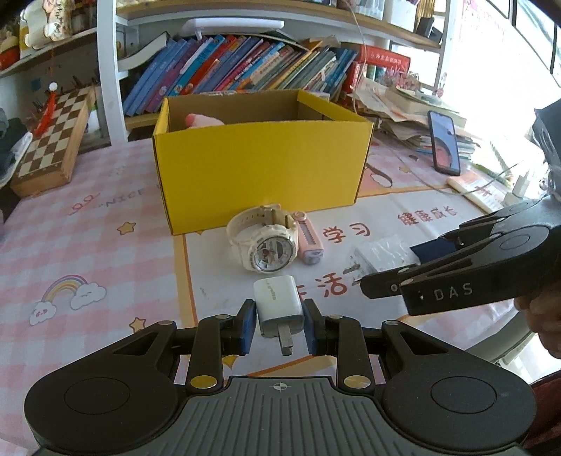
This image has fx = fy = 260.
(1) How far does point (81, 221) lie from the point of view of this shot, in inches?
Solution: 11.2 in.
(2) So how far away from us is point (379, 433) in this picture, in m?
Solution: 0.041 m.
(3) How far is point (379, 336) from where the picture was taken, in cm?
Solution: 8.8 cm.
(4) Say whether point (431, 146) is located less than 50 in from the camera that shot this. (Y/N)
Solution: Y.
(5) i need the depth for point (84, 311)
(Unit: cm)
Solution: 18.9 cm.
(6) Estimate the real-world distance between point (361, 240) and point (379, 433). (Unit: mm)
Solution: 266 mm.
